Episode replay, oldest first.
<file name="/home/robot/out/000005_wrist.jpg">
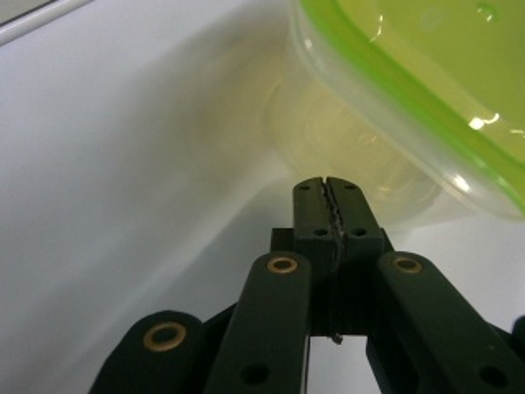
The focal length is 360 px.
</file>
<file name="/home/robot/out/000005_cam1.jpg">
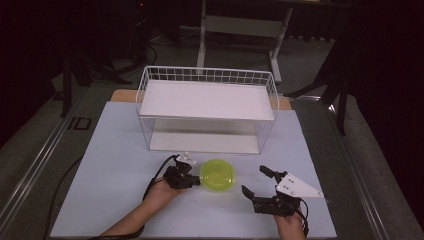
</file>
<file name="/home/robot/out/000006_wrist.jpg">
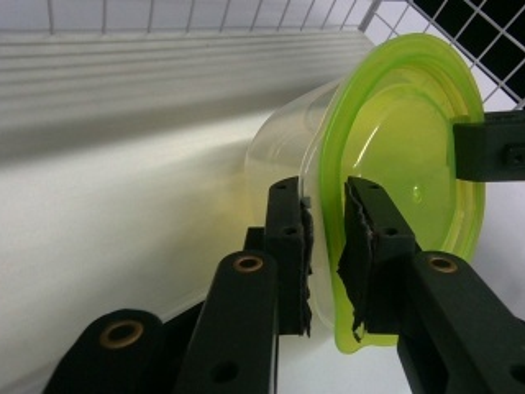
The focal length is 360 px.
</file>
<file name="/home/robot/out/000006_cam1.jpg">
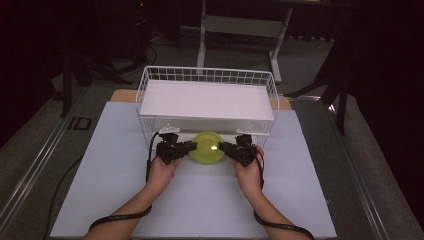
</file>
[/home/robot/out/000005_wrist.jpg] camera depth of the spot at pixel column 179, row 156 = 0.117 meters
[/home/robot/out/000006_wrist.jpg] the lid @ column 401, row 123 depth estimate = 0.132 meters
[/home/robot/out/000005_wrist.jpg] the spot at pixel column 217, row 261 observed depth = 0.107 meters
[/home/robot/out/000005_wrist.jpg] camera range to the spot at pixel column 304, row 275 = 0.067 meters
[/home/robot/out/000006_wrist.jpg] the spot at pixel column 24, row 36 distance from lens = 0.185 meters
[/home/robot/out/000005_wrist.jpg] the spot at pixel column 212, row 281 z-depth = 0.105 meters
